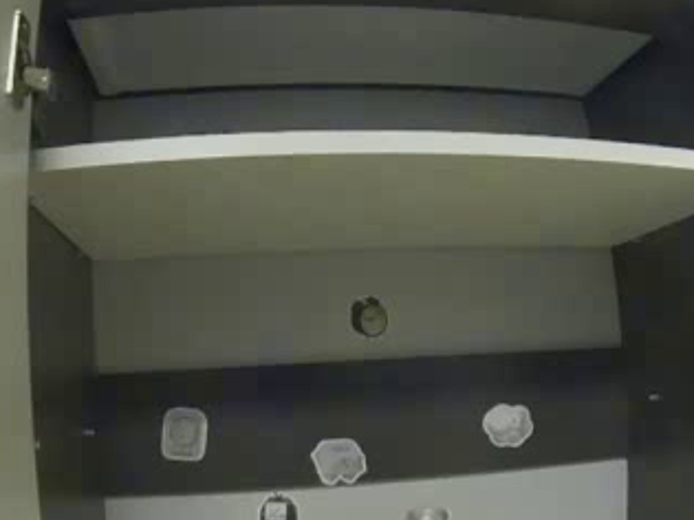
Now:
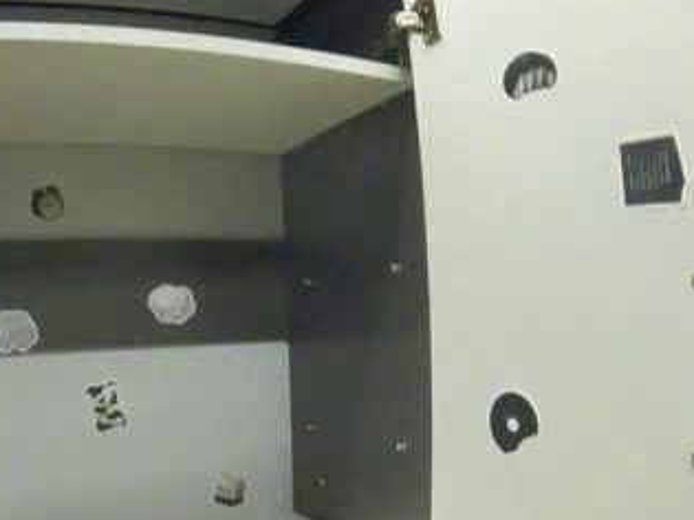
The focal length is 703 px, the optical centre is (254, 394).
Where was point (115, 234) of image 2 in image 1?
[442, 350]
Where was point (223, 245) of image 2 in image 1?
[558, 356]
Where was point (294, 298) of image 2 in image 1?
[636, 413]
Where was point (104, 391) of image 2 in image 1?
[428, 516]
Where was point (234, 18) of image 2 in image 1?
[541, 91]
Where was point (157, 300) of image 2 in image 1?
[492, 422]
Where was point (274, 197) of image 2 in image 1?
[608, 297]
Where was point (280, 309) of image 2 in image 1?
[621, 425]
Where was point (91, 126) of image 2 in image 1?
[415, 229]
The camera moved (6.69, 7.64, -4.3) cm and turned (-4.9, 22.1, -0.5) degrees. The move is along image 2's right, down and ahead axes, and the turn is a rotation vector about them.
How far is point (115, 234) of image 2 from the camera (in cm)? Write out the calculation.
Same point in image 1: (442, 350)
Lens distortion: too large to triangulate
Depth ≈ 66.0 cm
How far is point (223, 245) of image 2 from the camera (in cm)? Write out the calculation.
Same point in image 1: (558, 356)
Lens distortion: too large to triangulate
Depth ≈ 70.6 cm
